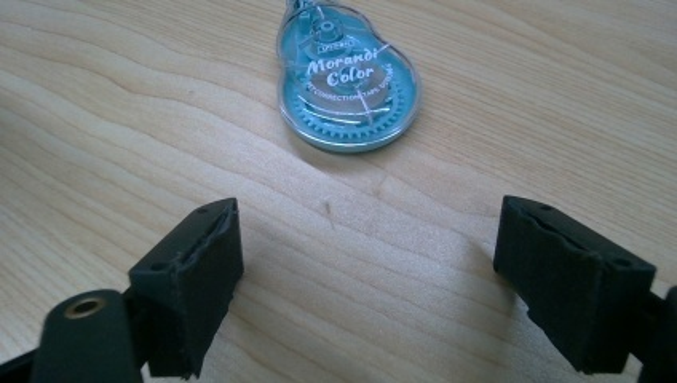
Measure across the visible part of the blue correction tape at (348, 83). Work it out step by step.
Physical size ≈ 5.0 cm
Edges: (283, 76), (417, 76)
Apparent size = 417 − 283 = 134 px
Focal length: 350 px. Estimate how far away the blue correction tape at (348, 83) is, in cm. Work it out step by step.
Depth = focal length × physical size / apparent size = 350 × 5.0 / 134 = 13.1 cm
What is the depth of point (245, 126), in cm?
13.0
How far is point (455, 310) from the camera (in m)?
0.10
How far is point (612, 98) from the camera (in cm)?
13.8
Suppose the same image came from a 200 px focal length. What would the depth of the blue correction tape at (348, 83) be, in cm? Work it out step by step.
Depth = focal length × physical size / apparent size = 200 × 5.0 / 134 = 7.5 cm
